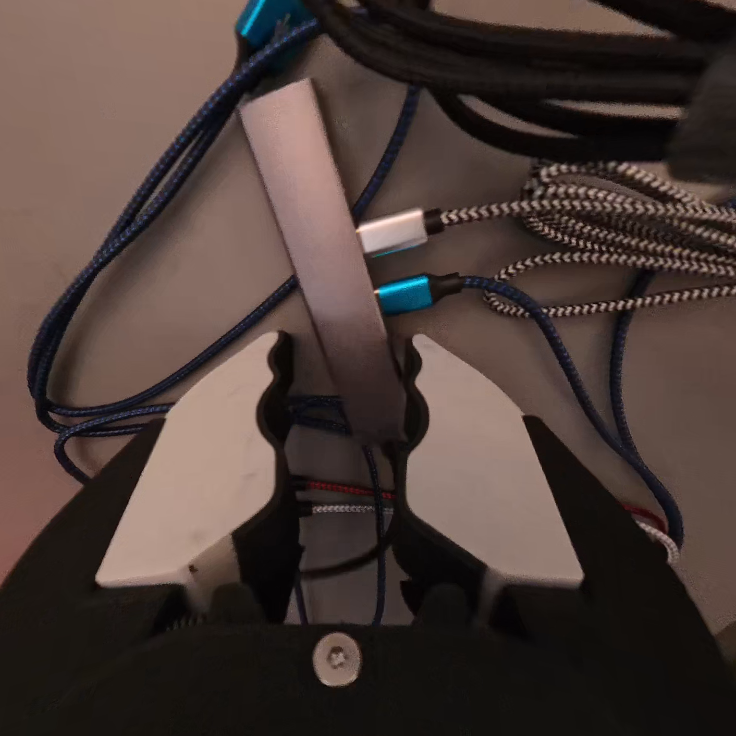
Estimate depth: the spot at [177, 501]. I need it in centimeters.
7.2 centimeters
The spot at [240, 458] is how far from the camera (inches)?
3.2 inches
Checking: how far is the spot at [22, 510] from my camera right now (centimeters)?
17.4 centimeters
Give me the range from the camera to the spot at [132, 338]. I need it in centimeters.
14.0 centimeters
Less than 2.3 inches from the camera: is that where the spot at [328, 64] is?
Nope
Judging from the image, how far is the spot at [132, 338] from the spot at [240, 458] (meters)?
0.086 meters
